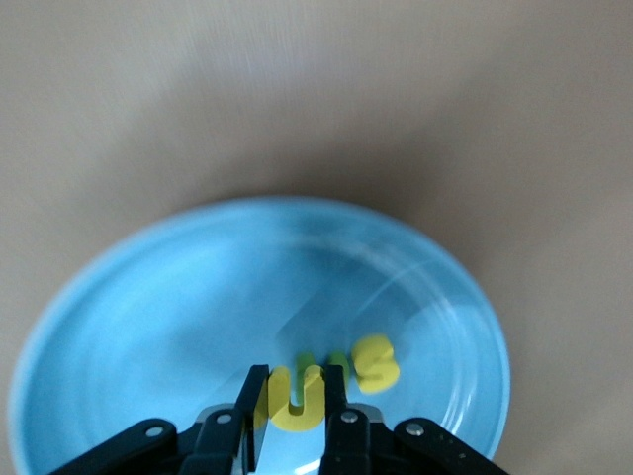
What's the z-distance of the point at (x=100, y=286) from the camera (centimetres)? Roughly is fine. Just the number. 14
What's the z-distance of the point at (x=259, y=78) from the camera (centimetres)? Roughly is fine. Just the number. 14
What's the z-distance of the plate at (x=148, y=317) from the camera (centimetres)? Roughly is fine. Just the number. 15
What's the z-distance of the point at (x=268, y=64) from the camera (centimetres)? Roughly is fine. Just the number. 14
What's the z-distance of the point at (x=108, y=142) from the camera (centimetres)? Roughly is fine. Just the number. 14
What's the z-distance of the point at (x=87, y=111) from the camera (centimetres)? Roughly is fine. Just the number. 13
